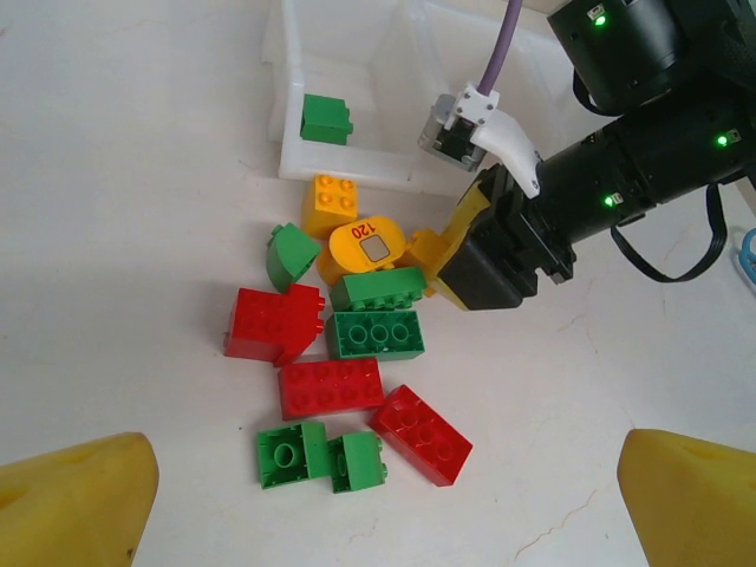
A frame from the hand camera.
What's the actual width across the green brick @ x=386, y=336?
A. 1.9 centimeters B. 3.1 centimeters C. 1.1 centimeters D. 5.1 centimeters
B

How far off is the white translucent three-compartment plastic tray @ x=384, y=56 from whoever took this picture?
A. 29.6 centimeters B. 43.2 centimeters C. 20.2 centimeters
B

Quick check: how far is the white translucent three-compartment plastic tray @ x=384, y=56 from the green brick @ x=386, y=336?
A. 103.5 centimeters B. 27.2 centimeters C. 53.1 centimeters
B

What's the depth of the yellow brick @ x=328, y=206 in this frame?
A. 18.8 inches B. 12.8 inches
B

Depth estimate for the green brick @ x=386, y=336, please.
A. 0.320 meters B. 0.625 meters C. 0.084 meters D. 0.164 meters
A

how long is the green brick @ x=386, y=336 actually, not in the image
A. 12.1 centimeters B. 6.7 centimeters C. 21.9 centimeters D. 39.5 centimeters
B

